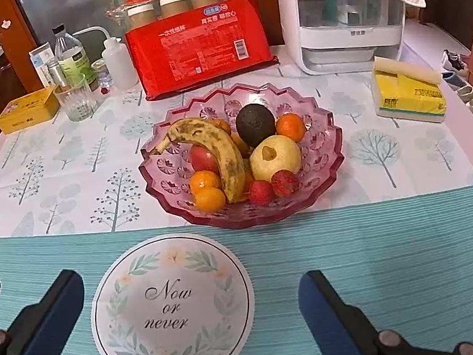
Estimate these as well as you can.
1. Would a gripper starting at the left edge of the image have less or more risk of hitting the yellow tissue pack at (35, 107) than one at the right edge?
More
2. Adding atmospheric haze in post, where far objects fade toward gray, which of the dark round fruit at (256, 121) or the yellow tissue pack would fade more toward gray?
The yellow tissue pack
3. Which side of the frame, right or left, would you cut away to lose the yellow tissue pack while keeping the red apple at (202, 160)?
Left
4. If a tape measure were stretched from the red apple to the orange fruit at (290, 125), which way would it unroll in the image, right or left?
Right
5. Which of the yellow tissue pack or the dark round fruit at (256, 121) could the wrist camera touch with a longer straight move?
The yellow tissue pack
